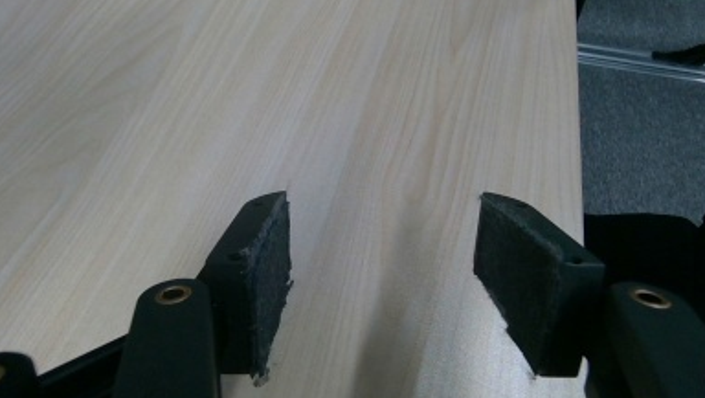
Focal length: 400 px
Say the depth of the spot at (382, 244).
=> 164 mm.
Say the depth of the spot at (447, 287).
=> 154 mm.
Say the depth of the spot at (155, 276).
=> 159 mm.
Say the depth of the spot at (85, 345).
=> 145 mm.
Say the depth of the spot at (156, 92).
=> 215 mm.
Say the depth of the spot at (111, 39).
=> 240 mm.
